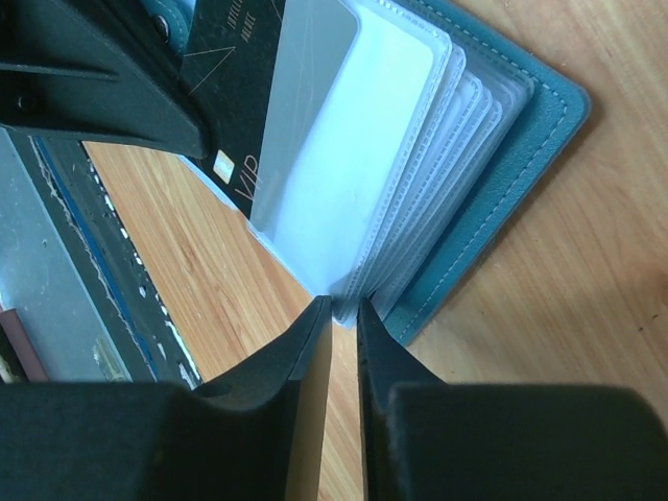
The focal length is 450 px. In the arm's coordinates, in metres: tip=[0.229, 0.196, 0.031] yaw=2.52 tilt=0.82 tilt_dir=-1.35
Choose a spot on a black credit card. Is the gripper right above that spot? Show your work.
Black credit card: at (234, 93)
Going straight down, the gripper lands at: (374, 288)
Error right in the picture ≈ -0.041 m
Error up in the picture ≈ 0.066 m
Picture right, in the arm's axes = (cos(yaw), sin(yaw)) = (cos(2.52), sin(2.52)) = (-0.813, 0.582)
Picture up, in the arm's axes = (-sin(yaw), cos(yaw)) = (-0.582, -0.813)
Move = error right · picture right + error up · picture up = -0.041 · (-0.813, 0.582) + 0.066 · (-0.582, -0.813) = (-0.005, -0.078) m
Goal = tip + move = (0.229, 0.196) + (-0.005, -0.078) = (0.224, 0.118) m
Length of the move = √((-0.005)² + (-0.078)²) = 0.078 m
Lined up (within 0.02 m)? 0.078 ≥ 0.02, so no
